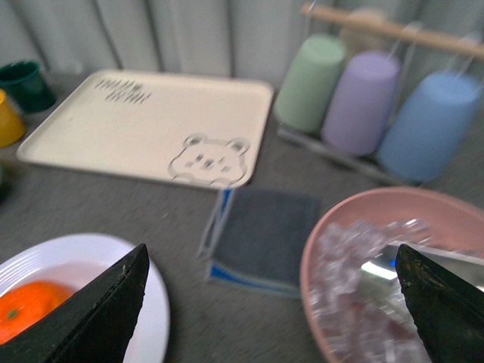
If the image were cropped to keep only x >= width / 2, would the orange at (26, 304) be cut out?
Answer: Yes.
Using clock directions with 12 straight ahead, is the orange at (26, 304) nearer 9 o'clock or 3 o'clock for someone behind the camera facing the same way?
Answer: 9 o'clock.
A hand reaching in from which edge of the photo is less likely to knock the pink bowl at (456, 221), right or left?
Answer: Left.
